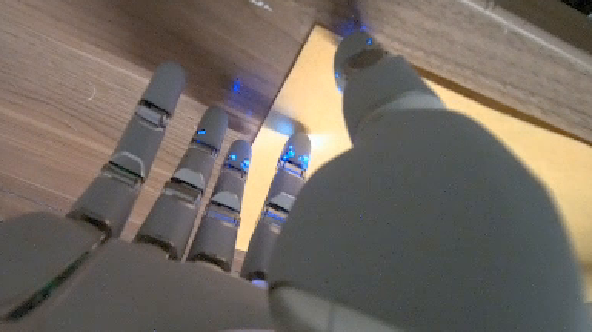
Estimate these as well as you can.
The spot at pixel column 268, row 148 from the spot at pixel column 29, row 255, distance (centimeters)? No need to be exact.

17 centimeters

The spot at pixel column 57, row 19 from the spot at pixel column 51, row 134, distance (centimeters)? No need to be exact.

14 centimeters

The spot at pixel column 9, row 171 from the spot at pixel column 216, row 92, distance (centimeters)? No need to be exact.

34 centimeters

